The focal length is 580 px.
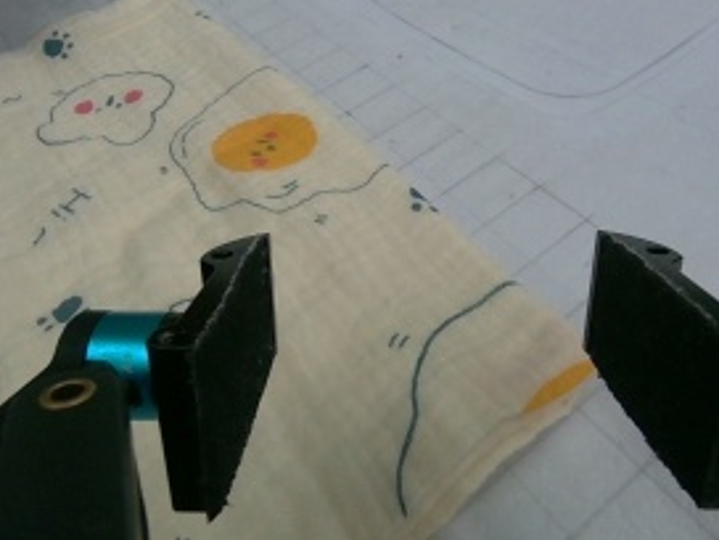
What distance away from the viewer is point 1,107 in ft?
0.871

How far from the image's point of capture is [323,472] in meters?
0.145

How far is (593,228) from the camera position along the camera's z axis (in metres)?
0.174

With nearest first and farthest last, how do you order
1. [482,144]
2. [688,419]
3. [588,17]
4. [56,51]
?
[688,419], [482,144], [588,17], [56,51]

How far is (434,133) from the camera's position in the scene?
8.24 inches

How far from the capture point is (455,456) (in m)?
0.142

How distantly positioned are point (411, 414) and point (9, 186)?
0.187 metres

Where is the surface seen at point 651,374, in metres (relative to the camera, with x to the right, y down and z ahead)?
(0.039, 0.014, 0.076)

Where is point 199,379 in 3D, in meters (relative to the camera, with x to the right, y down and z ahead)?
(-0.020, 0.014, 0.073)

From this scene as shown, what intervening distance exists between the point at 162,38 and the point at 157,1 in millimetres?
37

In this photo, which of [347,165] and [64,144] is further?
[64,144]

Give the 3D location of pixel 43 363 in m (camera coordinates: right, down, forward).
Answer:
(-0.096, 0.028, 0.176)

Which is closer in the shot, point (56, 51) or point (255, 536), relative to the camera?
point (255, 536)

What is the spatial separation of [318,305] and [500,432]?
0.064 metres

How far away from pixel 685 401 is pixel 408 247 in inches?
4.63

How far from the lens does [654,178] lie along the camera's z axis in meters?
0.182

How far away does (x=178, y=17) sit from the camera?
0.283 meters

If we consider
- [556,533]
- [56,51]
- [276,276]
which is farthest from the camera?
[56,51]

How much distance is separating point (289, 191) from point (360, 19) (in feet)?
0.346

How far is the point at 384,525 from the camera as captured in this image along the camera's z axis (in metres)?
0.135

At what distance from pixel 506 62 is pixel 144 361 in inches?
7.76

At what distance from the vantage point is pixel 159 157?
0.225 meters

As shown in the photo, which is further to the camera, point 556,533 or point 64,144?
point 64,144
